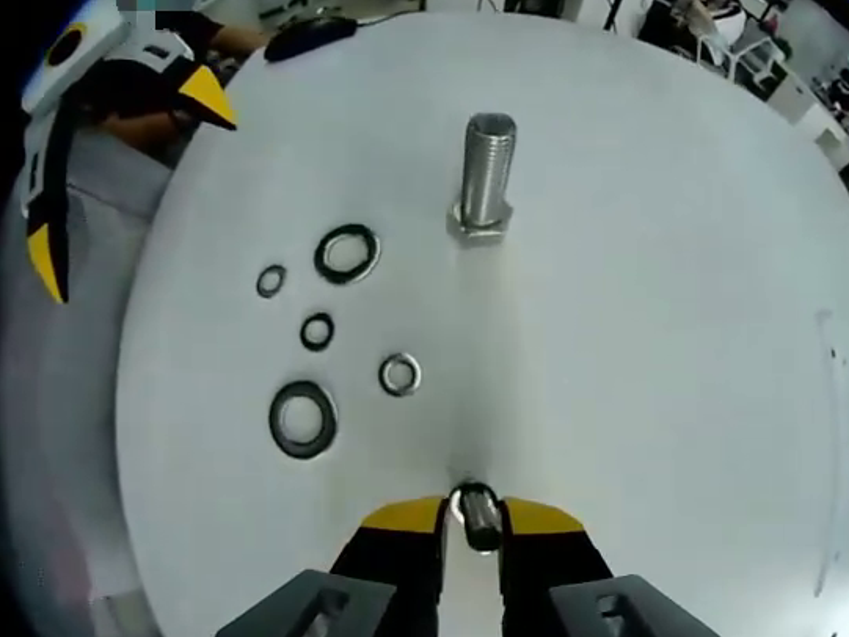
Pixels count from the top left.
Compute the depth of the small washer at column 402, row 360 in camera coordinates.
14.7 centimeters

need width of the small washer at column 402, row 360
1.9 centimeters

